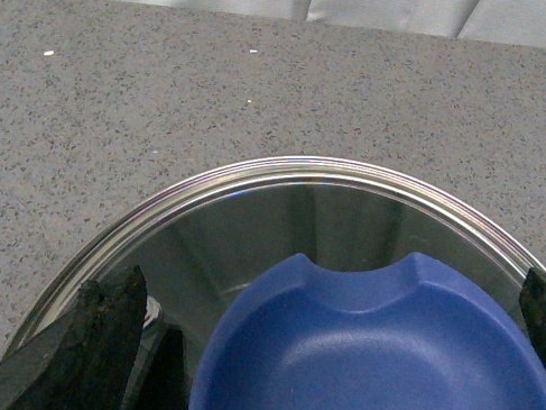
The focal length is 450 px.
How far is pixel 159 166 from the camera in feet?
0.85

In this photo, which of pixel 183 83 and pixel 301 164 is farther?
pixel 183 83

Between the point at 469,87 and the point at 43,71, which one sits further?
the point at 469,87

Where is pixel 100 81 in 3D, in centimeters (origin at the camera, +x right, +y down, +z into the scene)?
(-11.2, -8.0, 29.3)

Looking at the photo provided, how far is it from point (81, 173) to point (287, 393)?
214 mm

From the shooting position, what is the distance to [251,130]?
28.2 cm

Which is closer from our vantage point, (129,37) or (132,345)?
(132,345)

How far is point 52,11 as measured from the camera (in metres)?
0.33

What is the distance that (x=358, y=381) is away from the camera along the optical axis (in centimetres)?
7.7

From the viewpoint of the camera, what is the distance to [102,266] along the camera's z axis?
130mm

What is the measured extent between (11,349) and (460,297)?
0.11 m

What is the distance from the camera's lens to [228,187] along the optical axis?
0.470 ft

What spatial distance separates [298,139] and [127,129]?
0.10 m

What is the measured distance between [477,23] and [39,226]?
342 millimetres

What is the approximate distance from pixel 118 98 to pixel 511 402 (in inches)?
10.77

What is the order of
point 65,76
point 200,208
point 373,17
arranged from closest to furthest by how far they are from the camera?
1. point 200,208
2. point 65,76
3. point 373,17

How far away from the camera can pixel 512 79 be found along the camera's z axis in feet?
1.11

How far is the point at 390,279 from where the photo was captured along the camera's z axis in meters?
0.08

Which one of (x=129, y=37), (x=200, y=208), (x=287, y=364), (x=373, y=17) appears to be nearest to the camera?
(x=287, y=364)

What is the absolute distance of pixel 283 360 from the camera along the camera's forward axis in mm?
77

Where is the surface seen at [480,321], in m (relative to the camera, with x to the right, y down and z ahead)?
(0.036, 0.020, 0.076)

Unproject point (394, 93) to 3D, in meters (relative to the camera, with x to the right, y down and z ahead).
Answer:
(0.086, -0.079, 0.314)

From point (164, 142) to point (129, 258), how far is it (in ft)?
0.48
